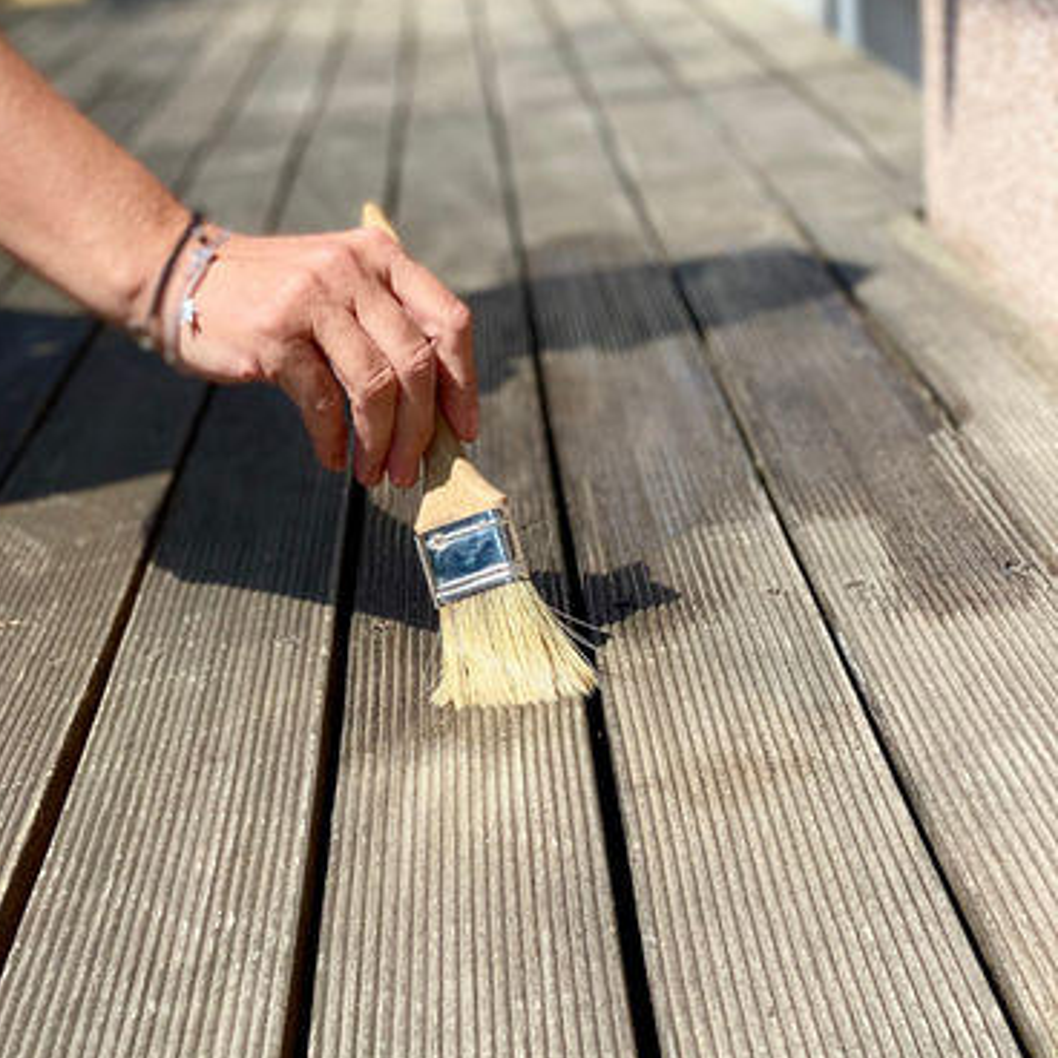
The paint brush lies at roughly 99 cm from the camera.
